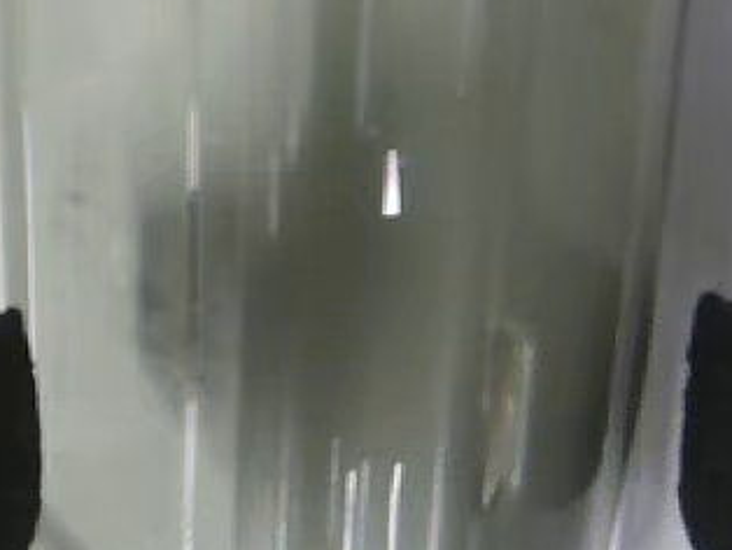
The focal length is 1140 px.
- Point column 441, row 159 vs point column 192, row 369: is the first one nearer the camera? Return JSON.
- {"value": true}
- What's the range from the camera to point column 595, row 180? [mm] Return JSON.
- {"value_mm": 112}
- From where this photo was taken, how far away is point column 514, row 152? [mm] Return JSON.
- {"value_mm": 104}
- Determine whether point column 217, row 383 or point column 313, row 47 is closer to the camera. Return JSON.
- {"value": "point column 313, row 47"}
